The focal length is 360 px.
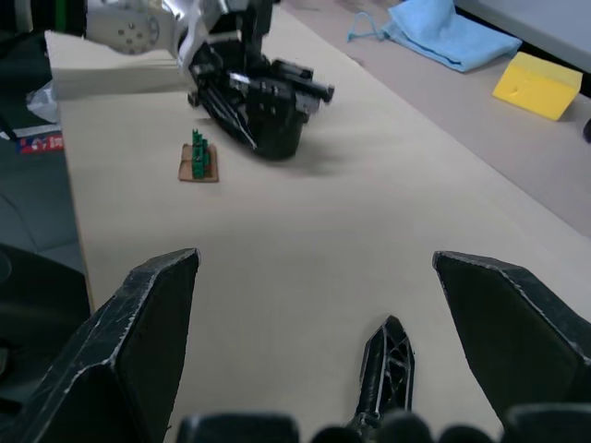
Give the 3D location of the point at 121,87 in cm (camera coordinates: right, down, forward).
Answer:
(-18.0, -13.6, 36.2)

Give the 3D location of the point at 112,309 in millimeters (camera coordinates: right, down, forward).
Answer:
(-34, 16, 65)

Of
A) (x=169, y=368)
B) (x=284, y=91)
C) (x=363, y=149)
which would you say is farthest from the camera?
(x=363, y=149)

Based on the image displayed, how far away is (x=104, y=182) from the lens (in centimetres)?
25.9

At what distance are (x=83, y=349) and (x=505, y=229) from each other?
1.044ft

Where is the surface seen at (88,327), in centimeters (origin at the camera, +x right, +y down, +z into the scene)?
(-3.7, 1.8, 6.2)

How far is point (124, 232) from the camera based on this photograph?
0.23m

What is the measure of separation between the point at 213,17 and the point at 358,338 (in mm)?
261

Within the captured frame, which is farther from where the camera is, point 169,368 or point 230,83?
point 230,83

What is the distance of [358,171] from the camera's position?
0.33 meters

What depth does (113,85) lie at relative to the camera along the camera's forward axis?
362mm

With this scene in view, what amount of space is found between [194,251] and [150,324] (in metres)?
0.04

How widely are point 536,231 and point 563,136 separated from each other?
0.25 metres

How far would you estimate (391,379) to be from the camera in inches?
7.02

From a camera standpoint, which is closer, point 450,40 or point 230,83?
point 230,83

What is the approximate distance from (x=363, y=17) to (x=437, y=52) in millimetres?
206

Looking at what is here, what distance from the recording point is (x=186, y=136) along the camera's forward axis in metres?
0.32

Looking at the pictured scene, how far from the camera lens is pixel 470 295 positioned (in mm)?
88

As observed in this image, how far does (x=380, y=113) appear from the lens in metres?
0.42

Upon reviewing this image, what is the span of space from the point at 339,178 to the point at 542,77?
0.39m

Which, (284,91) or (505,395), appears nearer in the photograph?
(505,395)

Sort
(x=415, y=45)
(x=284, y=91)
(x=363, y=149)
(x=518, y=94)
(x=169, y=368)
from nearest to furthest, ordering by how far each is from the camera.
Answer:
1. (x=169, y=368)
2. (x=284, y=91)
3. (x=363, y=149)
4. (x=518, y=94)
5. (x=415, y=45)

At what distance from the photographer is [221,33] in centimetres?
29.8
